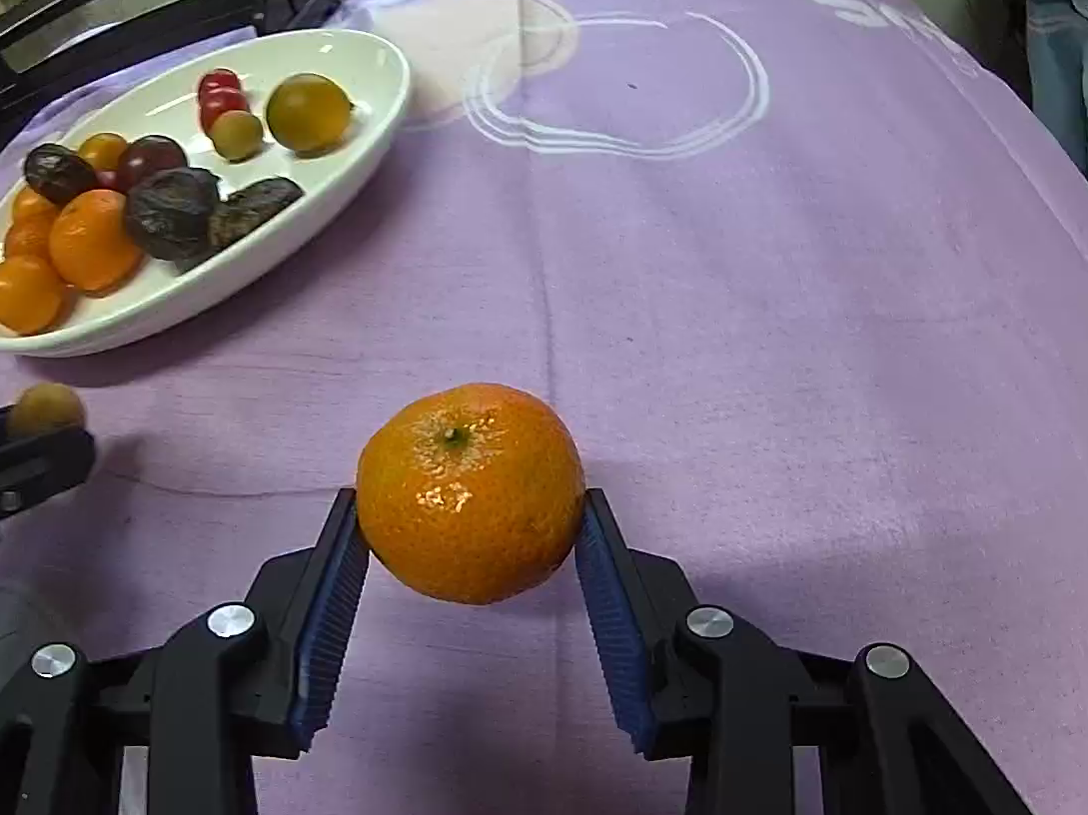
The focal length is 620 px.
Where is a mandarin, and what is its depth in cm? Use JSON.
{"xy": [471, 494], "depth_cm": 10.0}
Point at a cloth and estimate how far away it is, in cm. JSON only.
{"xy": [860, 5], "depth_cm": 28.5}
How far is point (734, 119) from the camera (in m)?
0.233
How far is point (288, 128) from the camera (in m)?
0.261
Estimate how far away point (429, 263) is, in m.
0.218
